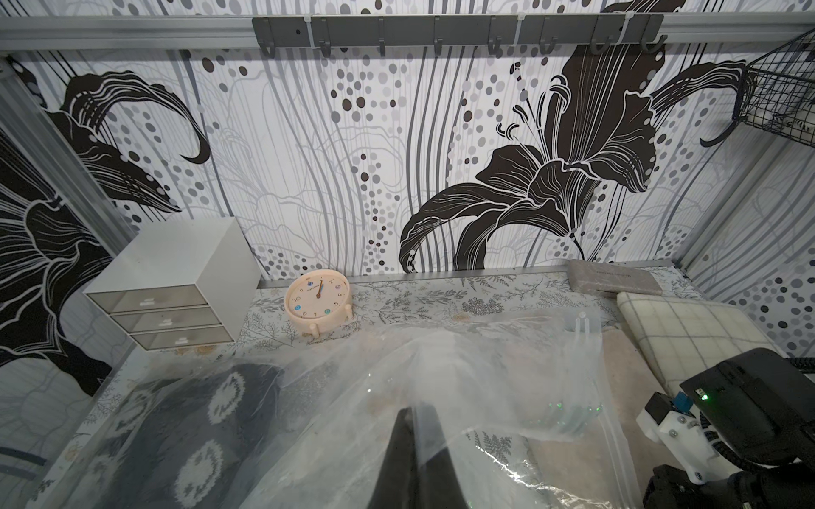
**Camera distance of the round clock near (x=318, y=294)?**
55.9 cm

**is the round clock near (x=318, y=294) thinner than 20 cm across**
Yes

